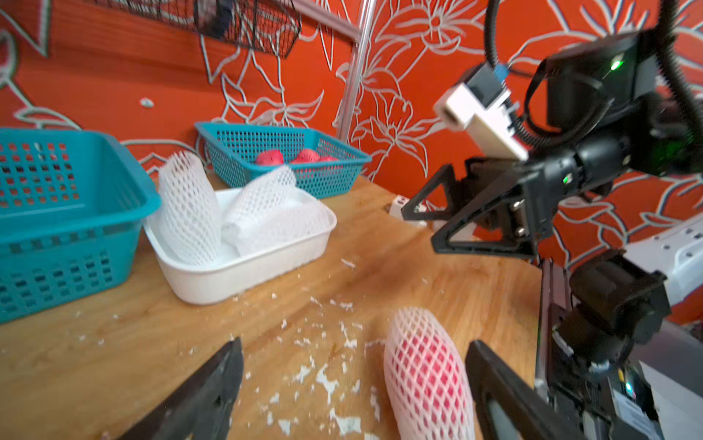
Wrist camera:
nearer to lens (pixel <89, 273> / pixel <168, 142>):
pixel <89, 273>
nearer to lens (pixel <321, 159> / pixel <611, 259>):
pixel <611, 259>
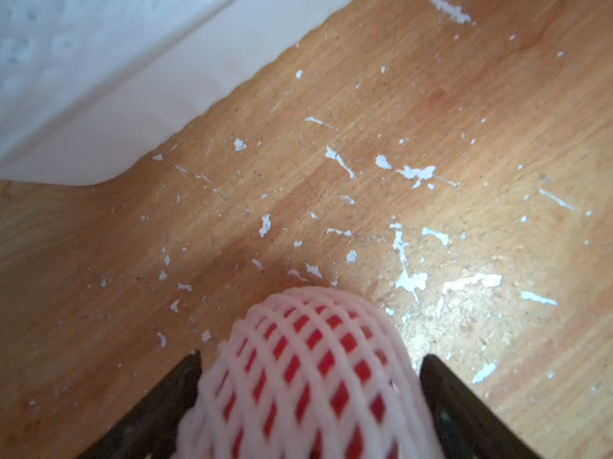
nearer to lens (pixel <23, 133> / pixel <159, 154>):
pixel <23, 133>
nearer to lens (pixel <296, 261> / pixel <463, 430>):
pixel <463, 430>
